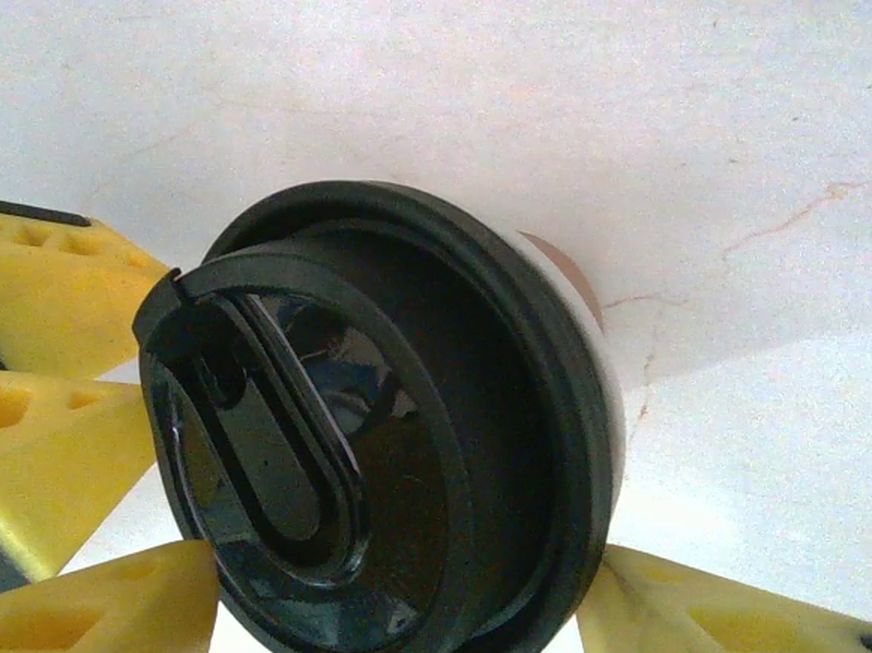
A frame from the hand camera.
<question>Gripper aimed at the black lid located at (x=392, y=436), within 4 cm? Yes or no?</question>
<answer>yes</answer>
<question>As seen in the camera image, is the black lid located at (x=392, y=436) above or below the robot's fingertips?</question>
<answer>above</answer>
